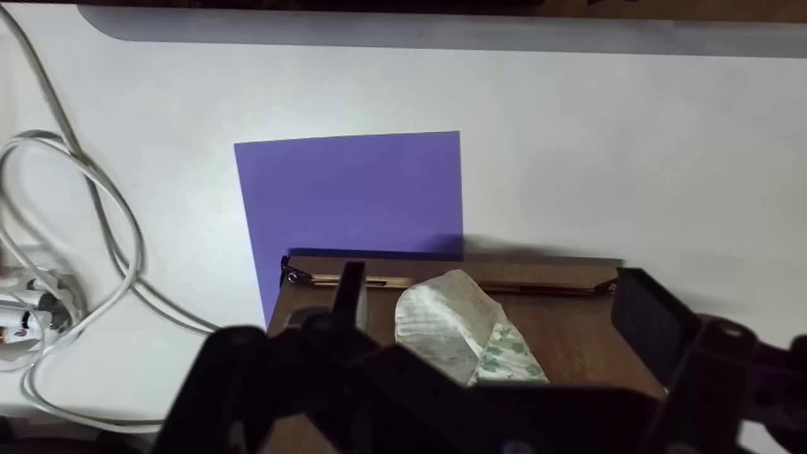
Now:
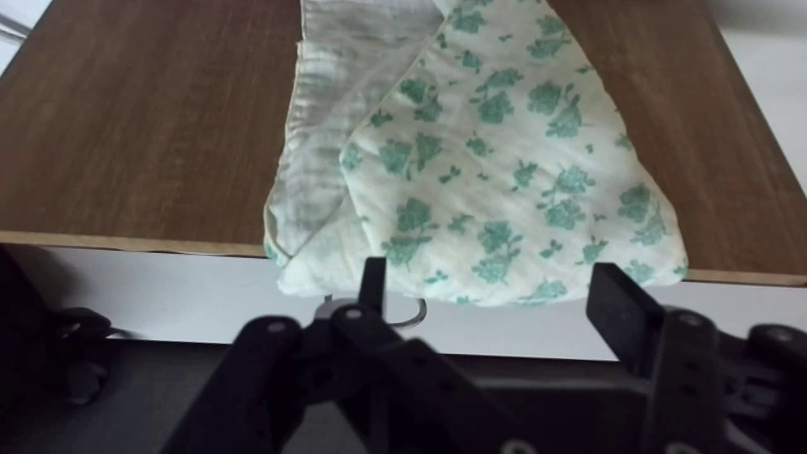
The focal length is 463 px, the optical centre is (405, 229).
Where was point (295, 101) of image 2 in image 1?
hidden
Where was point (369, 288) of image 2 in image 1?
on the gripper
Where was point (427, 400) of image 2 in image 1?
on the gripper
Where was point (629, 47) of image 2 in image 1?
[586, 354]
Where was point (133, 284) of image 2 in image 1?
out of view
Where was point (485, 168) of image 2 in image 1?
out of view
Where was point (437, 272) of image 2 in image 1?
out of view
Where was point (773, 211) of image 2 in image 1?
out of view
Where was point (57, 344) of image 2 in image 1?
out of view
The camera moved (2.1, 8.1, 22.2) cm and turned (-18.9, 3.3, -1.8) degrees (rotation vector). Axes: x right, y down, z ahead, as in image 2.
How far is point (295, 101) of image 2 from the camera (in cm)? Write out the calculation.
Same point in image 1: hidden, so can't triangulate
Depth by eye ≈ 22.9 cm
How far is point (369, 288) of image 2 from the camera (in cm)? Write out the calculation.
Same point in image 1: it moves with the camera, so can't triangulate
Depth by eye ≈ 13.7 cm
